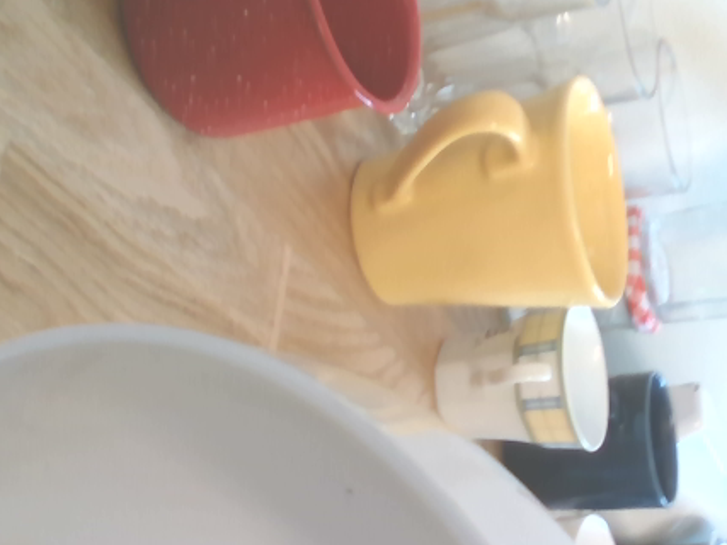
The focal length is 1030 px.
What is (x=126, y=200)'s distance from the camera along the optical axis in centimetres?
34.8

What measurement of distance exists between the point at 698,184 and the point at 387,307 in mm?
248

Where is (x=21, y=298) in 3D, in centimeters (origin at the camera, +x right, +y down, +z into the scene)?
(-9.8, 0.8, 29.8)

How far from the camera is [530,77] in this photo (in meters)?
0.507

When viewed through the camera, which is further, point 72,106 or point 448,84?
point 448,84

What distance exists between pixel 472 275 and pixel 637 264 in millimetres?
197

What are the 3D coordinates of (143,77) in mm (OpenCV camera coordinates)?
(-76, -68, 363)

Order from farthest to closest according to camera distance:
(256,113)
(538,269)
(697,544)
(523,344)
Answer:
(697,544)
(523,344)
(538,269)
(256,113)

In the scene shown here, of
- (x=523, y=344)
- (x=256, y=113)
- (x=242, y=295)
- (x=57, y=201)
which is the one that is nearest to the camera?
(x=57, y=201)

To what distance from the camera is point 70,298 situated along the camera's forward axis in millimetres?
316

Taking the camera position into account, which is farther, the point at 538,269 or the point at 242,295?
the point at 538,269

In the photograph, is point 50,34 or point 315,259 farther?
point 315,259

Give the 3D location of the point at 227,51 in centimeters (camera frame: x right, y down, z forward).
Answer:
(-4.5, -7.3, 34.4)

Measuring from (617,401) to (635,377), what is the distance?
22mm

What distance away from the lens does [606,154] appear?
1.650 ft

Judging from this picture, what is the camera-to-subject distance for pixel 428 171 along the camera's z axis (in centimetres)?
45.7

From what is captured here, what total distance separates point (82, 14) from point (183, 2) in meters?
0.033

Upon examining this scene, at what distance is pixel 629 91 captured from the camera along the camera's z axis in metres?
0.498

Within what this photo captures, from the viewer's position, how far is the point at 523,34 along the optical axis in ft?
1.597

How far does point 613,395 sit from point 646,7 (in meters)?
0.220

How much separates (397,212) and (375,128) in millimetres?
78

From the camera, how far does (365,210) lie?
486 millimetres

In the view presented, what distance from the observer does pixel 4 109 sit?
0.999ft
